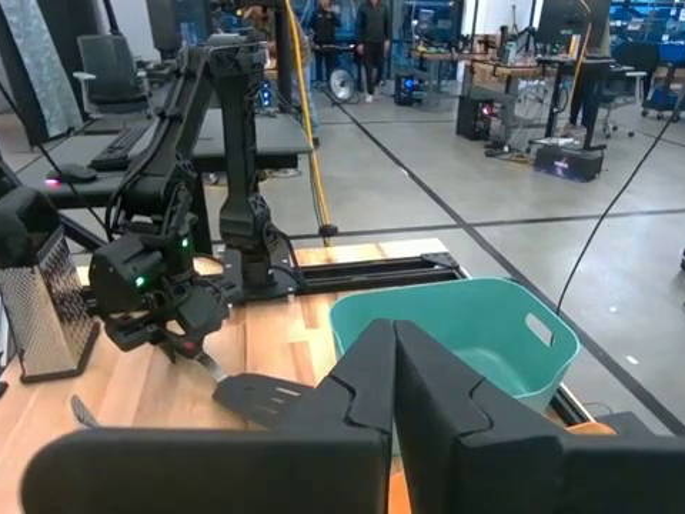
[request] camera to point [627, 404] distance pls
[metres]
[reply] 1.716 metres
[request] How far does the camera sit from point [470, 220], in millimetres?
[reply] 3290 millimetres
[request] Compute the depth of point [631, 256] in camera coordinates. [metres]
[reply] 2.797 metres
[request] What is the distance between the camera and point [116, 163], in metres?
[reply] 1.242 metres
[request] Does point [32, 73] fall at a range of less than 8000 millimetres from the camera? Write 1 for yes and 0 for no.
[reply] 1
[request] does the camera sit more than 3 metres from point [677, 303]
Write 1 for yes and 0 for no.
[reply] 0
